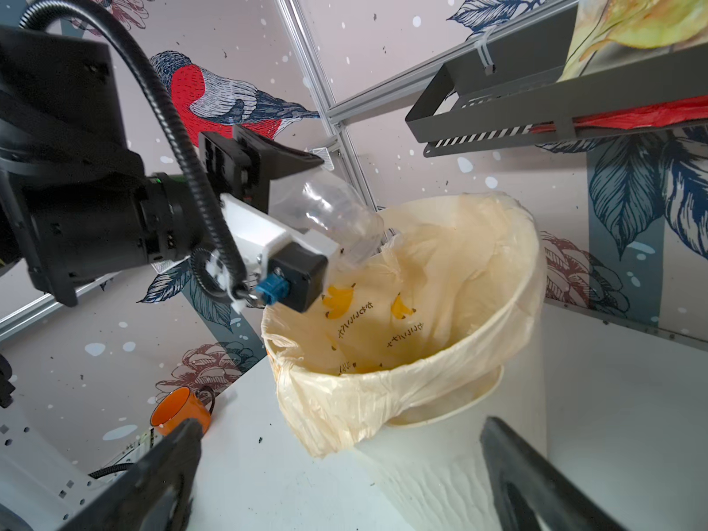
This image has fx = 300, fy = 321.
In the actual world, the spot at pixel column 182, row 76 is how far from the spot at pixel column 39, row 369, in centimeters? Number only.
64.3
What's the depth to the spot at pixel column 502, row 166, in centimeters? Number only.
54.5
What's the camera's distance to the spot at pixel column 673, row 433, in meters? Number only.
0.358
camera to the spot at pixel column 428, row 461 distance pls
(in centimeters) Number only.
23.9
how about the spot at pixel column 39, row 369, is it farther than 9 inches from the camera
Yes
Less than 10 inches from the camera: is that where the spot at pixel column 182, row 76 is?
No
